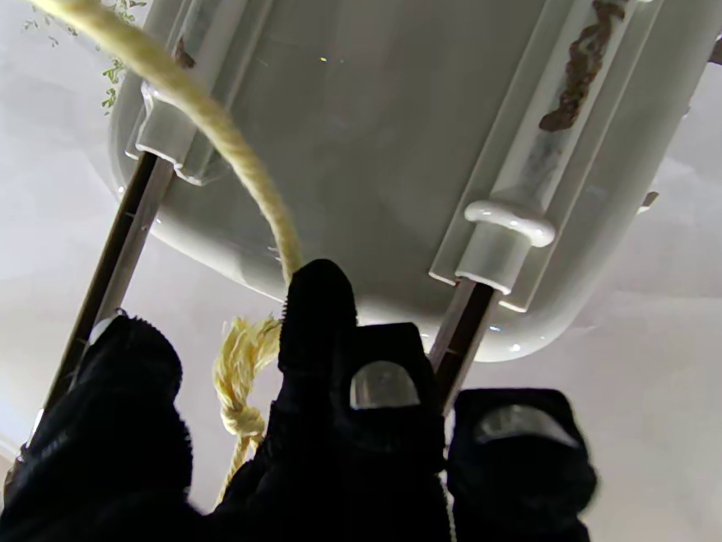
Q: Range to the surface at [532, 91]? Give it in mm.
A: The camera is separated from the surface at [532, 91] by 138 mm.
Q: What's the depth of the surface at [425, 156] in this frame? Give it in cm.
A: In camera coordinates, the surface at [425, 156] has a depth of 14.1 cm.
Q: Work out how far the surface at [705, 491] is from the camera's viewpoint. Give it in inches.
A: The surface at [705, 491] sits 14.2 in from the camera.
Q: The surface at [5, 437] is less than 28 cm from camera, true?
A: no
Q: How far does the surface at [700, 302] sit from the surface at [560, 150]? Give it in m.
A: The 3D distance between the surface at [560, 150] and the surface at [700, 302] comes to 0.315 m.
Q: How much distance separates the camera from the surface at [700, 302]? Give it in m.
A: The surface at [700, 302] is at a depth of 0.370 m.
